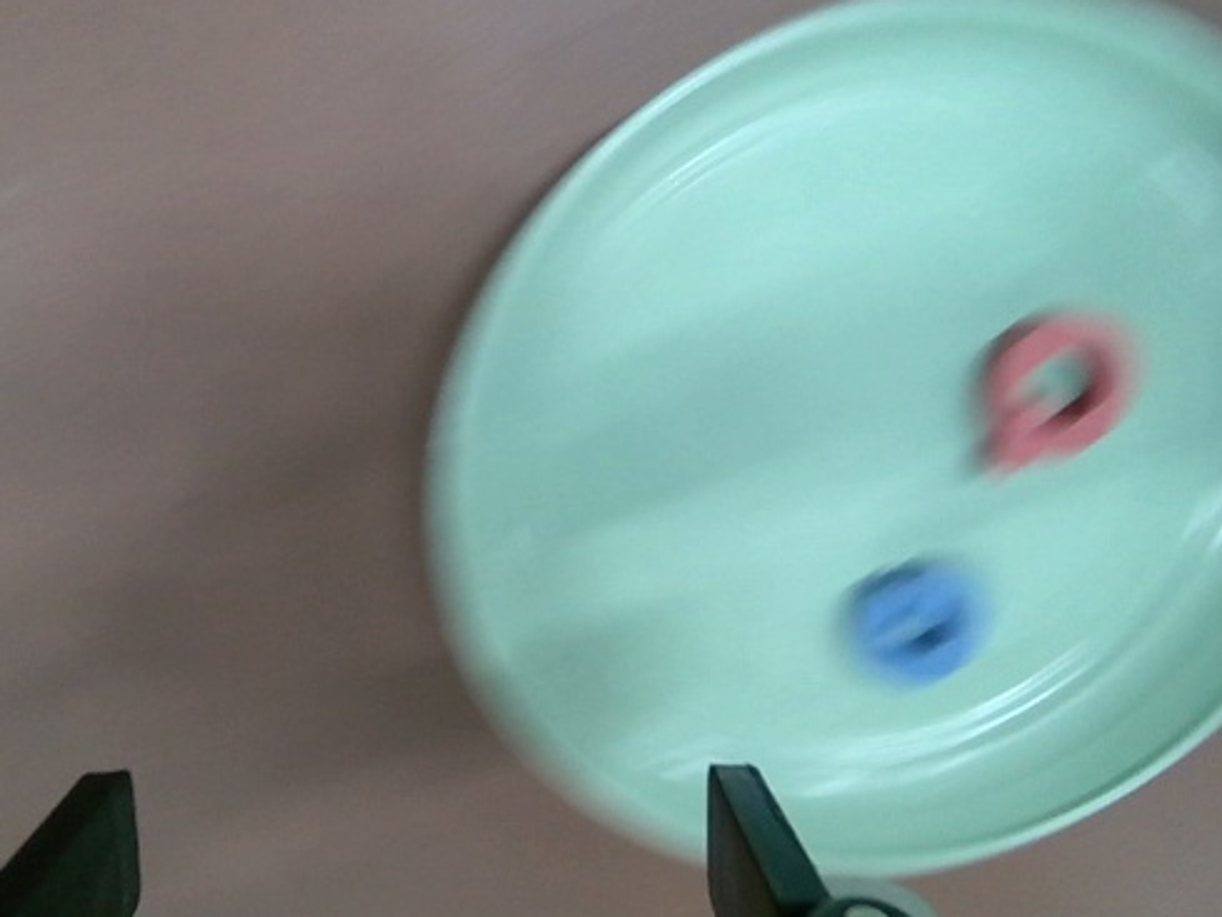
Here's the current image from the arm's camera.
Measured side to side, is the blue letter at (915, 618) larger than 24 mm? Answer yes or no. Yes.
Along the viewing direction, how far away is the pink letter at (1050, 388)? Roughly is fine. Roughly 219 mm.
